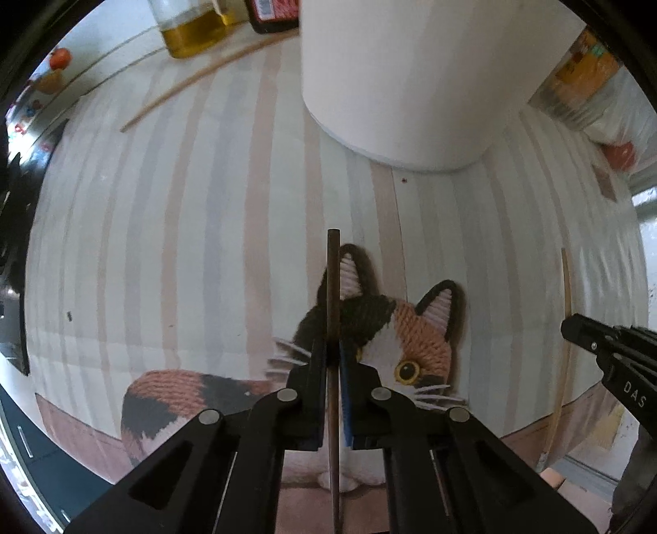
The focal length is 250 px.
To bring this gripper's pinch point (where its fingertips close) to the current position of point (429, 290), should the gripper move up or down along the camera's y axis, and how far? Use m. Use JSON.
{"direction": "up", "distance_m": 0.029}

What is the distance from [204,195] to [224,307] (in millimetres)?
82

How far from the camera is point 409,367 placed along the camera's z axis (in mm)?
144

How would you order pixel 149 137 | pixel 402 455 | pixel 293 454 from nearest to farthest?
1. pixel 402 455
2. pixel 293 454
3. pixel 149 137

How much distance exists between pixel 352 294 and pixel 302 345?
0.043 meters

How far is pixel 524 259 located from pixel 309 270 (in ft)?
0.541

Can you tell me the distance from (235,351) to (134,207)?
0.149m

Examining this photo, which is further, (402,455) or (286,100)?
(286,100)

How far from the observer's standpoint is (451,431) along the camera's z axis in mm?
58

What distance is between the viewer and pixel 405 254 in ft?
0.506

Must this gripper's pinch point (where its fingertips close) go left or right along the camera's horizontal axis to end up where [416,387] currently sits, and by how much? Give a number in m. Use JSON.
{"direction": "right", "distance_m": 0.053}

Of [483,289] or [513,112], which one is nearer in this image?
[483,289]

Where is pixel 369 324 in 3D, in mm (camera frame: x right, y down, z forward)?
(22, 25, 148)

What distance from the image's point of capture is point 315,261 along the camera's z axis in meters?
0.153

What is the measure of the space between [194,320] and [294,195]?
0.106 m

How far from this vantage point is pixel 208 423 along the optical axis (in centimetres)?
6.1

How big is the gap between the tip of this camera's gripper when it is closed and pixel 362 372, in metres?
0.040

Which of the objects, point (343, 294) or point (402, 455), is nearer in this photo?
point (402, 455)

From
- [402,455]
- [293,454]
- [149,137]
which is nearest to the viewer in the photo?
[402,455]

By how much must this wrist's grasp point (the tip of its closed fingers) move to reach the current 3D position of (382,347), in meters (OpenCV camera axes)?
(0.030, 0.004, 0.015)

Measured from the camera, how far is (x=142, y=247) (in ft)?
0.501

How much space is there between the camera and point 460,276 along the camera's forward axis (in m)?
0.153

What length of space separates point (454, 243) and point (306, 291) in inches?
4.07

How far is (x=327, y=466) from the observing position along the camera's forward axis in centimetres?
13.5

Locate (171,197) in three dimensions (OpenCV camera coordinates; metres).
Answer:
(-0.123, -0.065, 0.157)

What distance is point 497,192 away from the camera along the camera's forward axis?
0.161 m

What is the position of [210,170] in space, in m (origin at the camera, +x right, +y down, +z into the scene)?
(-0.091, -0.084, 0.160)
